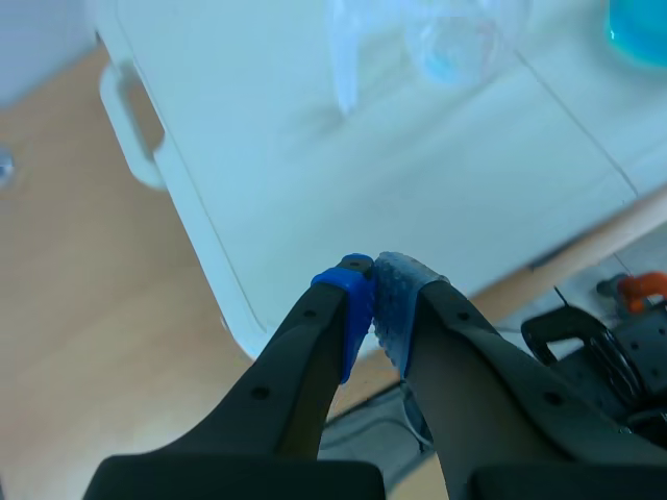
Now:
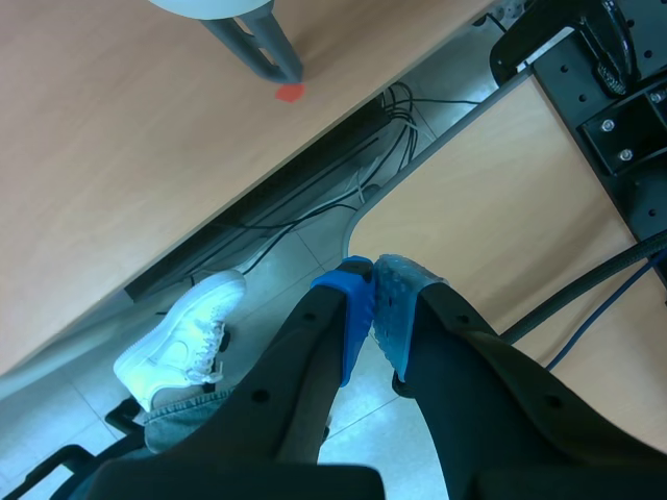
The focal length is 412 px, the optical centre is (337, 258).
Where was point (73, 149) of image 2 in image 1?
[167, 376]
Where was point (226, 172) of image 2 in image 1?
hidden
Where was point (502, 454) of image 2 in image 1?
on the gripper
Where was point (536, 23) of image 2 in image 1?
[556, 324]
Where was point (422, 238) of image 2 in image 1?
out of view
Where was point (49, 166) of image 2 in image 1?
[145, 387]
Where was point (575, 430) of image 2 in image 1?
on the gripper
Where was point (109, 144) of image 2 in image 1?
[197, 377]
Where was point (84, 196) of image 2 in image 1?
[166, 417]
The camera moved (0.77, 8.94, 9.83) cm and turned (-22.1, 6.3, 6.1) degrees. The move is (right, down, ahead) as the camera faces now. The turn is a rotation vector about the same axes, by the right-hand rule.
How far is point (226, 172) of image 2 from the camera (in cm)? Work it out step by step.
Same point in image 1: hidden, so can't triangulate
Depth by eye: about 41.9 cm
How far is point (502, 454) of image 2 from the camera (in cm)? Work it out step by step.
Same point in image 1: it moves with the camera, so can't triangulate
Depth by eye: about 7.0 cm
